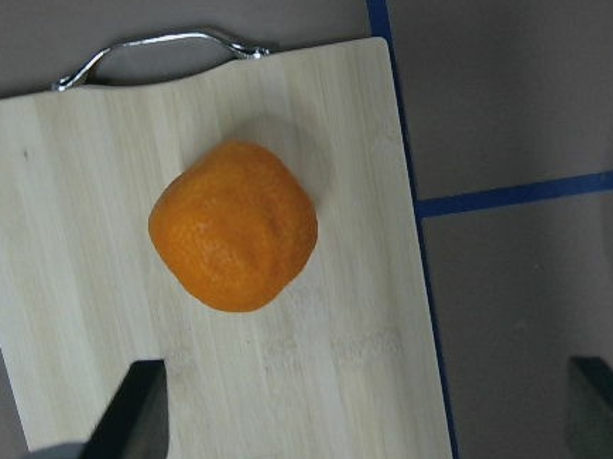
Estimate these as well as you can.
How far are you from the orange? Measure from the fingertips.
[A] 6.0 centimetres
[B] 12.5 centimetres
[B] 12.5 centimetres

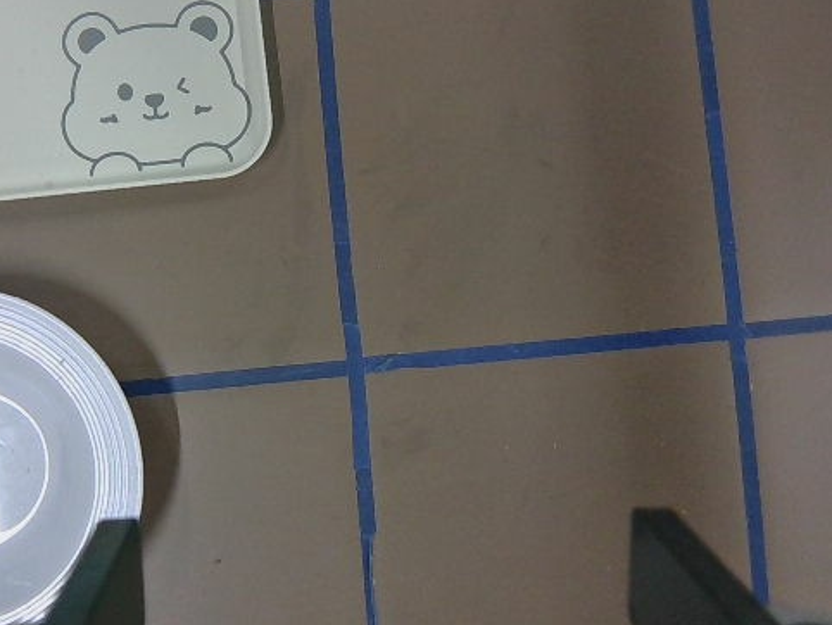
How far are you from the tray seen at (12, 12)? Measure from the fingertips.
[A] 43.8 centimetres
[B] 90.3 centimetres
[A] 43.8 centimetres

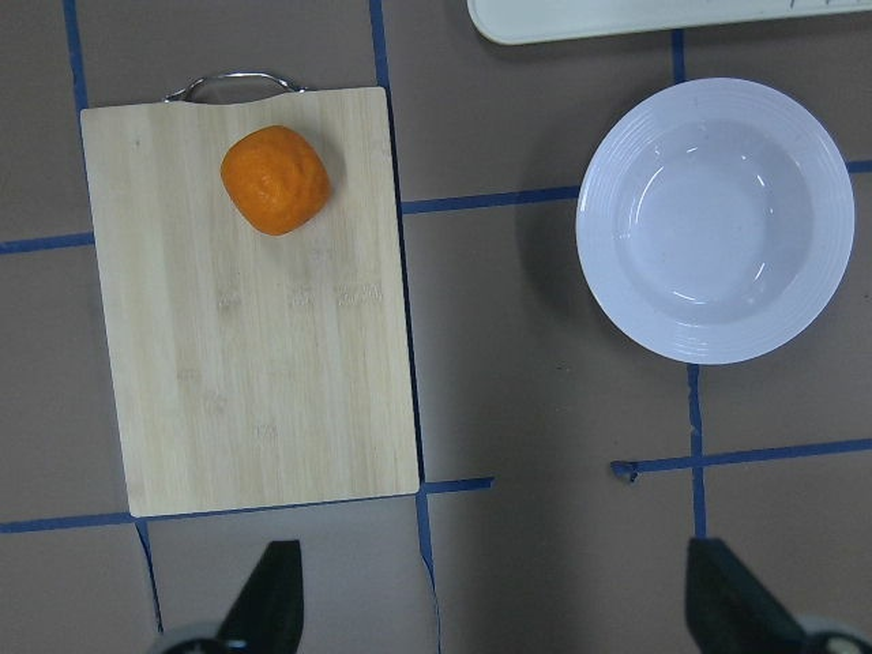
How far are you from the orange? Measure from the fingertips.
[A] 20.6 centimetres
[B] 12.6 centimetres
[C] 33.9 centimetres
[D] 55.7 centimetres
[C] 33.9 centimetres

